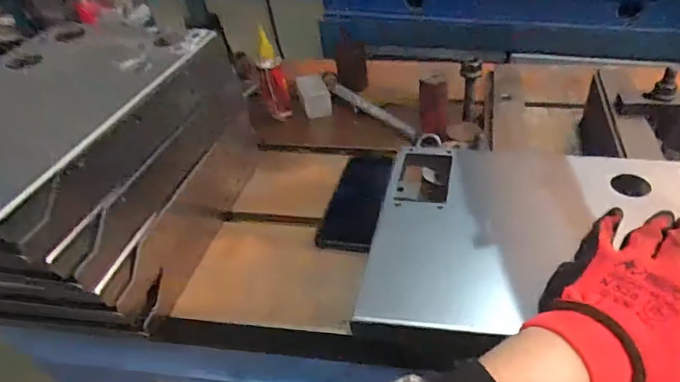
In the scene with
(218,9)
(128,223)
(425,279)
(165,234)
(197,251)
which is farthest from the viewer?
(218,9)

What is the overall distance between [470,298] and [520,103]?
1.032 feet

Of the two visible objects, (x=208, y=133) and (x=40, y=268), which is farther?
(x=208, y=133)

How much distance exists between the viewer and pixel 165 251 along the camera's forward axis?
0.489 metres

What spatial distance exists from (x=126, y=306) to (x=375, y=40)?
3.278 feet

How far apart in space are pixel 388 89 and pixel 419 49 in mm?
465

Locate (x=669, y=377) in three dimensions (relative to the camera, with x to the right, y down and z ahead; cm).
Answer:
(17.4, 9.9, 21.7)

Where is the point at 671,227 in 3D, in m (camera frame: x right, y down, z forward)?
(0.229, 0.025, 0.294)

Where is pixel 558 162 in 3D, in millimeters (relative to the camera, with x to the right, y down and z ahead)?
(193, -25, 394)

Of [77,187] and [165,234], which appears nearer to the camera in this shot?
[77,187]

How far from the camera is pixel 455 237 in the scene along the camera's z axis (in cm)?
37.9

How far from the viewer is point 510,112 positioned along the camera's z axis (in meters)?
0.562

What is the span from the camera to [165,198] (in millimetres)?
486

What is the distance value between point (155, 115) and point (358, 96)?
354 millimetres

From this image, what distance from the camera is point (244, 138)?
2.064 ft

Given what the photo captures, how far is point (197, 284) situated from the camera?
0.516 metres

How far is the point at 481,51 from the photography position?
4.104ft

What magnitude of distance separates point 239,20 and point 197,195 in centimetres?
51.7

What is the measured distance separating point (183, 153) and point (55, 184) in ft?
0.456

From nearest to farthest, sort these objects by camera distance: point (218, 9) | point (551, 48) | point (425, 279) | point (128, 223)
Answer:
point (425, 279)
point (128, 223)
point (218, 9)
point (551, 48)

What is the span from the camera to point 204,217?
559 mm

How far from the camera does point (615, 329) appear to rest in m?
0.221

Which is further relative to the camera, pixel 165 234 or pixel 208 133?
pixel 208 133
